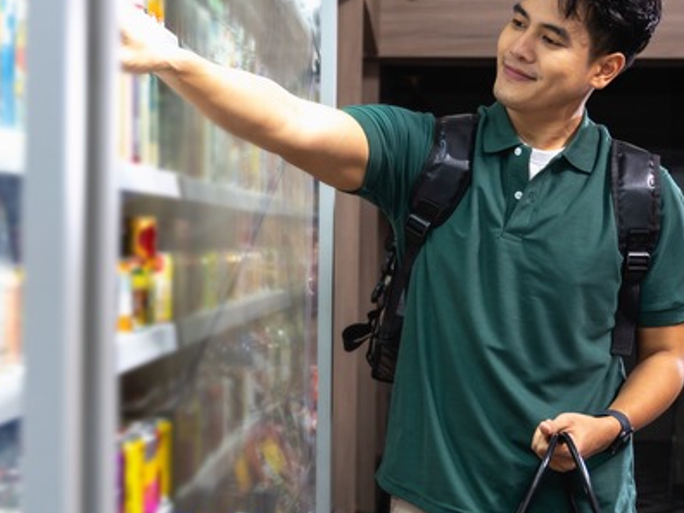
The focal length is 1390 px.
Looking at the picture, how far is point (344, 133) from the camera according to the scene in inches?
86.6

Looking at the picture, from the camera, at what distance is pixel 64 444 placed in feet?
3.23

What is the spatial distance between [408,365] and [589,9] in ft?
2.18

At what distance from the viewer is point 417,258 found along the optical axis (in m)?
2.36

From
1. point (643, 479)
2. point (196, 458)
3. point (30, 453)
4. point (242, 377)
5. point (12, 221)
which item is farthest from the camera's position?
point (643, 479)

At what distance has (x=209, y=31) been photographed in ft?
6.40

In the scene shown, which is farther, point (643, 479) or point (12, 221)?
point (643, 479)

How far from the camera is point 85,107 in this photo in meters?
1.03

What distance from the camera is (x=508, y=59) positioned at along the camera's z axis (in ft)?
7.62

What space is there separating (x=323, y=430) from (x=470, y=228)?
1.27 meters

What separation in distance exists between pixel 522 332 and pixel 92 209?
4.40 feet

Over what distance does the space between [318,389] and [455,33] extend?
4.38 meters

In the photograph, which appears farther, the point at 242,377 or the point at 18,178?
the point at 242,377

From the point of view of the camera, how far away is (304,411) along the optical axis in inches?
123

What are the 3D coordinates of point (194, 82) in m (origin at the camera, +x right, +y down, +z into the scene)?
(-0.18, -0.21, 1.67)

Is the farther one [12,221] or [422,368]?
[422,368]

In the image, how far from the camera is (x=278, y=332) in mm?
2562

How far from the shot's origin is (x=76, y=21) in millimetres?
994

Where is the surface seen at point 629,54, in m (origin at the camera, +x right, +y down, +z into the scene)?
(0.50, -0.35, 2.42)

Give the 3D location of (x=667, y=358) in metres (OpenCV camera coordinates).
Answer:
(0.57, 0.18, 2.43)

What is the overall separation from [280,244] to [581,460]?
0.72 meters

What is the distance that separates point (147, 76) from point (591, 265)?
3.07 ft

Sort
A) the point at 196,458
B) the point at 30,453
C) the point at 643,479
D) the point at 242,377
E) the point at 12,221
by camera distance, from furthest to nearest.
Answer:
the point at 643,479
the point at 242,377
the point at 196,458
the point at 12,221
the point at 30,453
